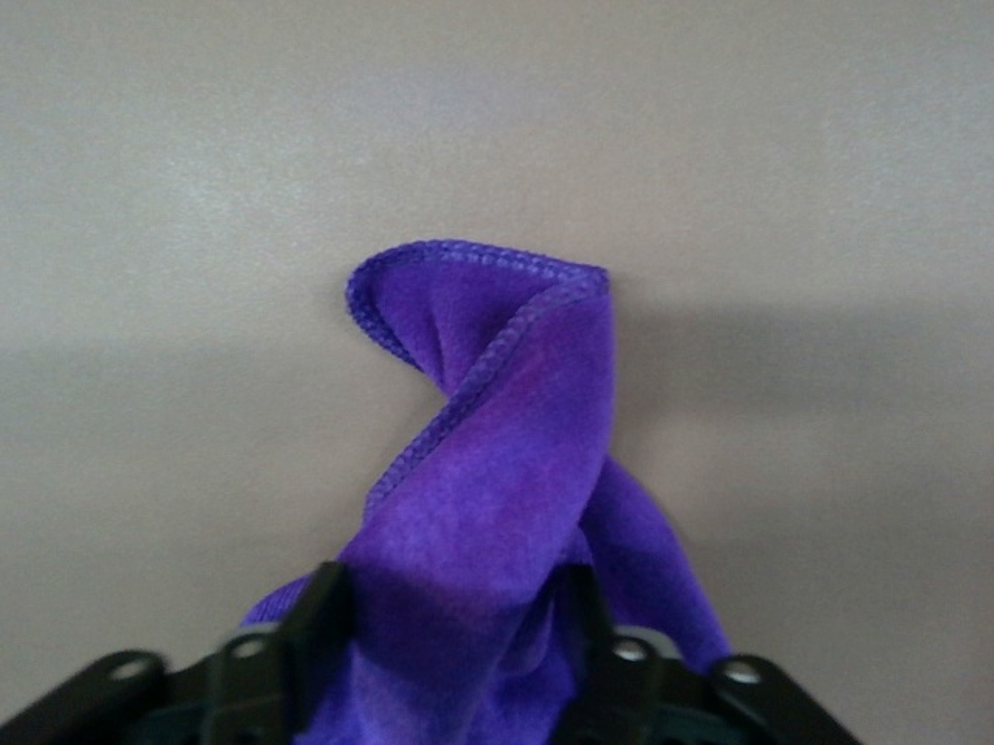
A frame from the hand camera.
camera depth of the cloth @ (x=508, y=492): 13.1 cm
vertical gripper jog to the cloth in wrist frame: 3.8 cm up
the cloth left or right of hand: right
